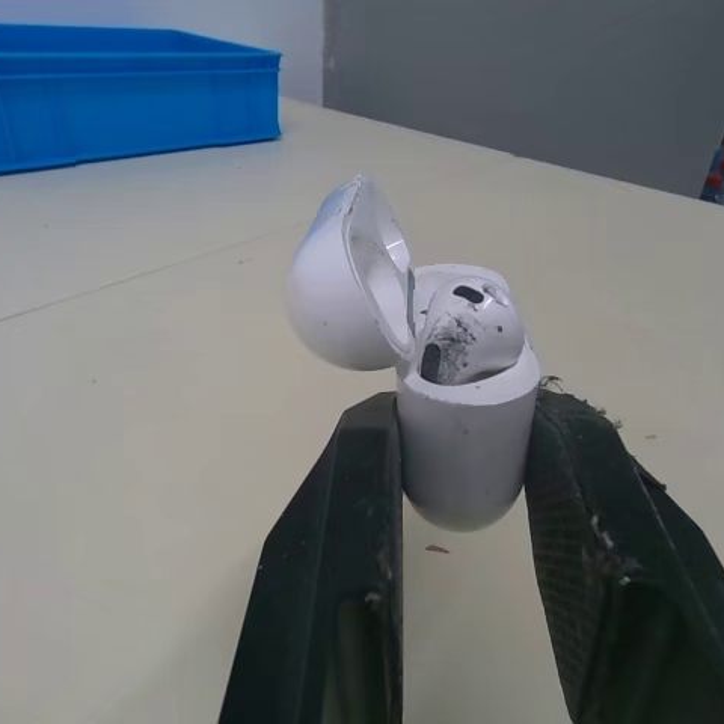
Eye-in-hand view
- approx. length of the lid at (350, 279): 0.025m
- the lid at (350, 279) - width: 0.016m
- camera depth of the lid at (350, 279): 0.070m
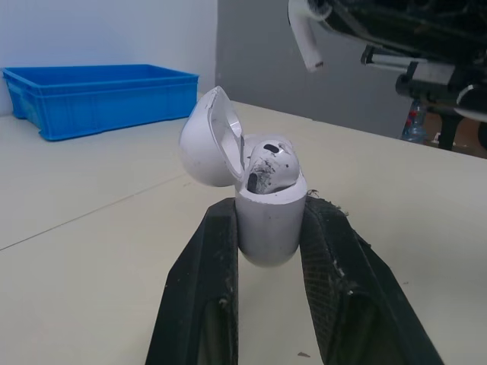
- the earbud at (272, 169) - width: 0.013m
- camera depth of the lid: 0.074m
